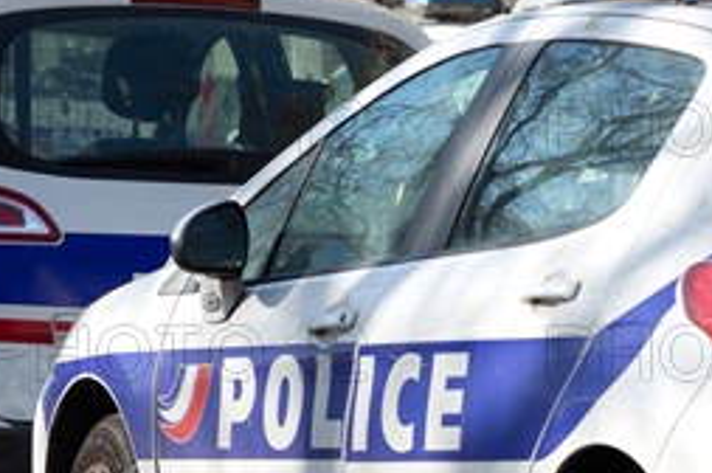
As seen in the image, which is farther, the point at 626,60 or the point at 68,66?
the point at 68,66

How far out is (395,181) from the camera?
340 inches

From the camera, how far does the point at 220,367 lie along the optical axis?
8944mm

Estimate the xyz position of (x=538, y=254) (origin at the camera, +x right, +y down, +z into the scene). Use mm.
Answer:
(337, 34, 7873)

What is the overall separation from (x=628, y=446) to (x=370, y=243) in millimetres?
1422

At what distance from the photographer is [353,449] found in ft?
27.5

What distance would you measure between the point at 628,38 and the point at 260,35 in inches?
111

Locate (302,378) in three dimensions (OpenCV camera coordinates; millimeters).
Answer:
(-108, 286, 8596)

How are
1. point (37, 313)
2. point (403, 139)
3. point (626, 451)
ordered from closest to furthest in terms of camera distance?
1. point (626, 451)
2. point (403, 139)
3. point (37, 313)

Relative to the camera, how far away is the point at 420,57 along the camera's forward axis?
28.4 ft

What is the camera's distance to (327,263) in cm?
876

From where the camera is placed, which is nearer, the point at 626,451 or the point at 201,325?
the point at 626,451

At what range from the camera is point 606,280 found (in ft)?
24.8

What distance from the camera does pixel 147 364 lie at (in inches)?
363

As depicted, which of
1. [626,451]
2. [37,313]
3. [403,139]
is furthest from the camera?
[37,313]

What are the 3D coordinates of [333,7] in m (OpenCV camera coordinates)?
(-0.06, -0.58, 10.84)

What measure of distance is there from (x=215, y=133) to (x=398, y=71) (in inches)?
73.7

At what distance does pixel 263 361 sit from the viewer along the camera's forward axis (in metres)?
8.77

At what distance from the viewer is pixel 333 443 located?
8.46m

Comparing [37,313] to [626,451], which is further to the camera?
[37,313]

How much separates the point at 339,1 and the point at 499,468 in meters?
3.27

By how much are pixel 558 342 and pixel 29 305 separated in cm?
285

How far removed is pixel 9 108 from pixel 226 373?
1684 mm
